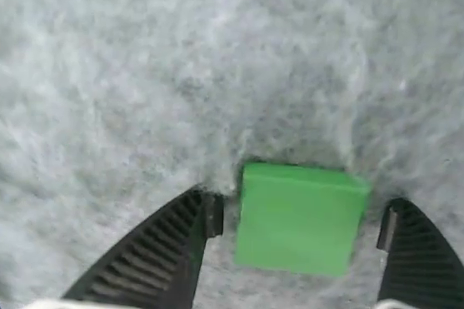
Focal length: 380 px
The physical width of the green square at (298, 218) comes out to 3.5 cm.
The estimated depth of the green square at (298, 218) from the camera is 11.1 cm.
